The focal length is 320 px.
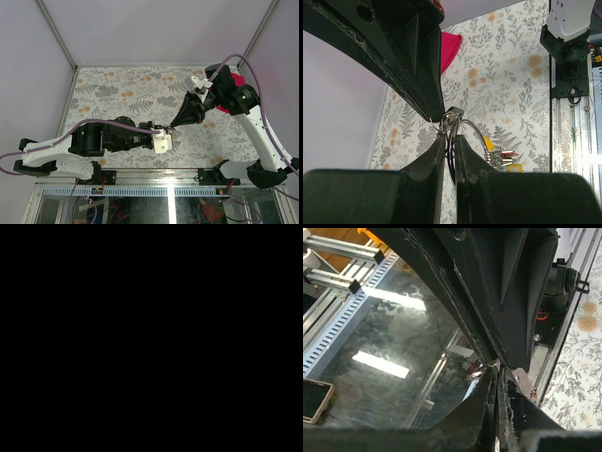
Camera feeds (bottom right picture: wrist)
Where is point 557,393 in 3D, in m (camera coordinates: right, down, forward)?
(0.184, 0.096, 0.548)

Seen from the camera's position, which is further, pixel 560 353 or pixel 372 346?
pixel 372 346

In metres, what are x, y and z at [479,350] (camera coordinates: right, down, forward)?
(0.014, 0.005, 0.164)

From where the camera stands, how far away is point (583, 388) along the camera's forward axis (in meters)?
0.54

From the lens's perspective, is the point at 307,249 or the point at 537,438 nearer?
the point at 537,438

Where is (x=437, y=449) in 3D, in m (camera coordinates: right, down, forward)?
(-0.001, 0.011, 0.034)

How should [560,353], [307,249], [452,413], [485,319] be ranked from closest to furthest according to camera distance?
[452,413] → [485,319] → [560,353] → [307,249]

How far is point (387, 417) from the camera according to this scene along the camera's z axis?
613 millimetres

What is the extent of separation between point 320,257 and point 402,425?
60.5 centimetres

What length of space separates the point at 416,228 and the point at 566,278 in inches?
17.18

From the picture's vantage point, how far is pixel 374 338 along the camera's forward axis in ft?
2.38

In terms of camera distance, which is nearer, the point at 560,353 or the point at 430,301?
the point at 560,353

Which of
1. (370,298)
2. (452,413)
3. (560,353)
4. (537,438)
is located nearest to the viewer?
(537,438)

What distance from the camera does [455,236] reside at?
0.14 m

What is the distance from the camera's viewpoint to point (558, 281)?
524 mm

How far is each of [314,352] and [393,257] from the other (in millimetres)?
302

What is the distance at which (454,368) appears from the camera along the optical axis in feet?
2.08

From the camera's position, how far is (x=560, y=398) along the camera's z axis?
54.3 cm

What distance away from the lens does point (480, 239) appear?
15.1cm

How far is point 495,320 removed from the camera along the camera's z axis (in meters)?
0.15

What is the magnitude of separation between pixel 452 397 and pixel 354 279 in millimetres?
400

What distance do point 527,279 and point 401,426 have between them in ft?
1.58

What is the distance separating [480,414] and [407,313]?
66.4 cm
